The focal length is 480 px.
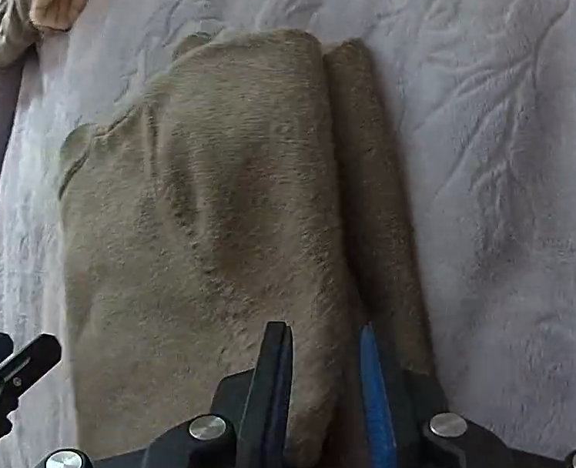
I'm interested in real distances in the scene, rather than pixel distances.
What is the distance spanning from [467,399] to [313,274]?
0.223 ft

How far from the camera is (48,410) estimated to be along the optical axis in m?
0.398

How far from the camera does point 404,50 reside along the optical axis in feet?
0.560

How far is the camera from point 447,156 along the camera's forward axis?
0.510ft

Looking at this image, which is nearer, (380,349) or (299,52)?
(380,349)

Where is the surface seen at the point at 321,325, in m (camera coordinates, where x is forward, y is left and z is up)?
(0.154, -0.011, -0.030)

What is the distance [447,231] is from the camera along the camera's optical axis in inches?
6.08

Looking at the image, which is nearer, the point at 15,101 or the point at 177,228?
the point at 177,228

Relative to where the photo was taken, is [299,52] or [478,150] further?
[299,52]

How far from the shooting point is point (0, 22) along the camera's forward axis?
0.562 metres

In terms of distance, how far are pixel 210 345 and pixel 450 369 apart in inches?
3.58

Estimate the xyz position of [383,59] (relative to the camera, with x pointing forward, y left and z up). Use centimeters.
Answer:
(17.7, -3.7, 6.9)

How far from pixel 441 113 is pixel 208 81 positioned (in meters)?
0.108

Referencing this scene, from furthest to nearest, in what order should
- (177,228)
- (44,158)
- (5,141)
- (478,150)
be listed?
(5,141) → (44,158) → (177,228) → (478,150)

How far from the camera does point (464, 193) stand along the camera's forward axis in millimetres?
150

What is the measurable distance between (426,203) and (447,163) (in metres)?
0.016

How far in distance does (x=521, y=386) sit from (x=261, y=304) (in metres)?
0.094

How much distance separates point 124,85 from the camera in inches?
12.75

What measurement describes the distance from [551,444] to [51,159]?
0.479 metres

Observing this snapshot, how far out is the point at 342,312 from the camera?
156 millimetres

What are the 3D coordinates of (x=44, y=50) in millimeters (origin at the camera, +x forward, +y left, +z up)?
(557, 340, 247)

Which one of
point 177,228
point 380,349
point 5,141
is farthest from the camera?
point 5,141

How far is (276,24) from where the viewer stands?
0.225m
